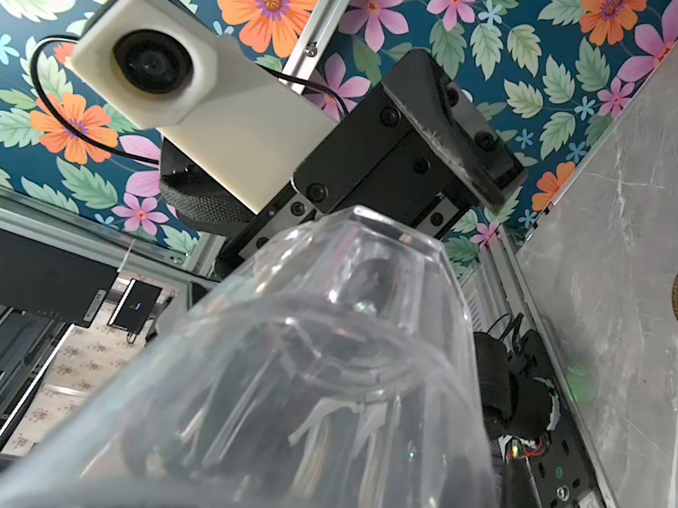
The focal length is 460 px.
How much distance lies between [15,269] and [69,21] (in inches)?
17.87

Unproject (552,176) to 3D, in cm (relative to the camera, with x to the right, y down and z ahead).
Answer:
(34.0, -11.6, 67.5)

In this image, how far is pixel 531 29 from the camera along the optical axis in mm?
562

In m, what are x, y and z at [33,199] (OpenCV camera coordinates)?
(-0.401, -0.076, 0.786)

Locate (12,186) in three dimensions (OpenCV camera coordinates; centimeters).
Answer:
(-42.0, -9.1, 77.7)

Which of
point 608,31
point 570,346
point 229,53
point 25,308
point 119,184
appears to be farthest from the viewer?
point 25,308

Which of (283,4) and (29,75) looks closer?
(283,4)

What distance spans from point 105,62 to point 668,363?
0.46m

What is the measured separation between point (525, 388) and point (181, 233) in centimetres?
55.6

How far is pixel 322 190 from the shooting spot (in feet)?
0.63

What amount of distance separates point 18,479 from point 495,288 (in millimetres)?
658

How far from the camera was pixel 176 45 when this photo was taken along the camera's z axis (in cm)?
17.1

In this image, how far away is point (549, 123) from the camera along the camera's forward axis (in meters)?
0.63

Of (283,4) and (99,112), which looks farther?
(99,112)

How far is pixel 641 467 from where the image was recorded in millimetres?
375

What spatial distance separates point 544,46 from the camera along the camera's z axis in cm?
57.0

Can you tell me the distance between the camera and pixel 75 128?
71.5cm

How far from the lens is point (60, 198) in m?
0.78

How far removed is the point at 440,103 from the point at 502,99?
52.9 cm

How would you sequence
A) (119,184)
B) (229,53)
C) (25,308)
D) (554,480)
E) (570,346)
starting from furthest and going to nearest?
(25,308) > (119,184) > (570,346) > (554,480) > (229,53)

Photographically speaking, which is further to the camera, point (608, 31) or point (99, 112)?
point (99, 112)

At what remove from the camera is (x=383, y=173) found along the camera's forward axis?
18.9 centimetres

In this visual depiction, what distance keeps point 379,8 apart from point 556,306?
421 mm
